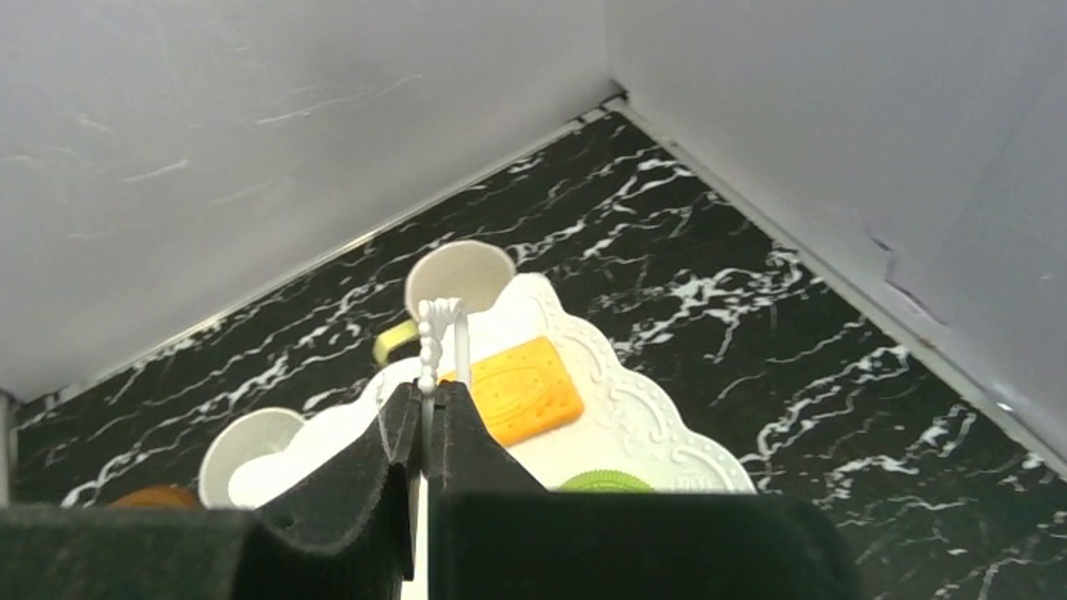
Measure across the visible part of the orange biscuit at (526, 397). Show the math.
Real span: about 3.5 cm
Edges: (508, 350), (541, 433)
Span in pixels = sqrt((541 - 508)^2 + (433 - 350)^2) = 89 px
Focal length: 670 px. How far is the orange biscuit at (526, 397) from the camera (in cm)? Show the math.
Depth = focal length * real span / span in pixels = 670 * 3.5 / 89 = 26.3 cm
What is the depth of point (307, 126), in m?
0.634
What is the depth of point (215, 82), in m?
0.567
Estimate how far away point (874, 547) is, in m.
0.429
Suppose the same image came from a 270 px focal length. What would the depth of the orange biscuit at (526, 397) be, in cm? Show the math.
Depth = focal length * real span / span in pixels = 270 * 3.5 / 89 = 10.6 cm
